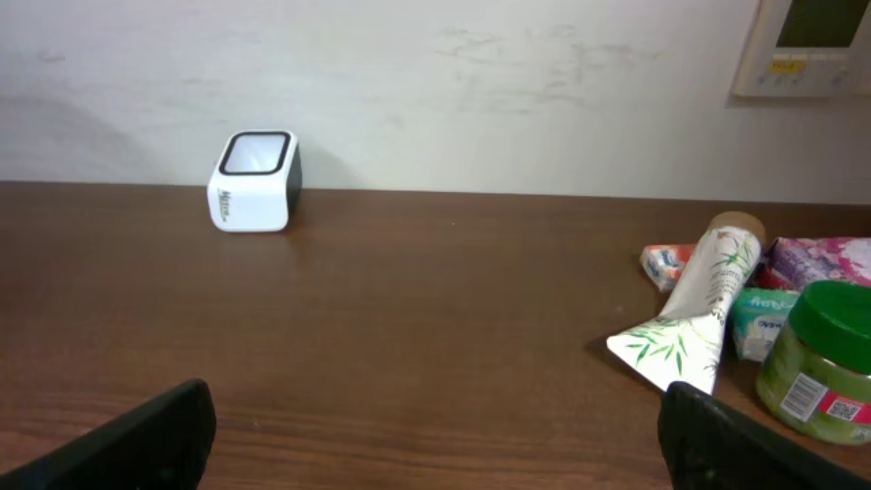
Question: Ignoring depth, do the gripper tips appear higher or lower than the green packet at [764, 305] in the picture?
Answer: lower

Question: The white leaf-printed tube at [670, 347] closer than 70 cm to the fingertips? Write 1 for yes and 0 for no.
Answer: 1

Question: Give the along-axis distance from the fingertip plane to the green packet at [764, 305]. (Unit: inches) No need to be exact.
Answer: about 9 in

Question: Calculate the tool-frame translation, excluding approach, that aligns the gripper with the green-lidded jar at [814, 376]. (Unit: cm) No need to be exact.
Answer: right by 23 cm / down by 11 cm

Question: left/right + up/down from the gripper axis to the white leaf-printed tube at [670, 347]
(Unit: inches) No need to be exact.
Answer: right by 7 in / down by 5 in

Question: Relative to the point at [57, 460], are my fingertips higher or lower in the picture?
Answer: higher

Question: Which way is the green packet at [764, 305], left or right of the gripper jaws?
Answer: right

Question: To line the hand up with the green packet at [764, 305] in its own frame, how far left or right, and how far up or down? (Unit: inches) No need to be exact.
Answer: right by 11 in / down by 5 in

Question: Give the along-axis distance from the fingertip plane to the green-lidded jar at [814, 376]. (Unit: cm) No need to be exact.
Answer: about 14 cm

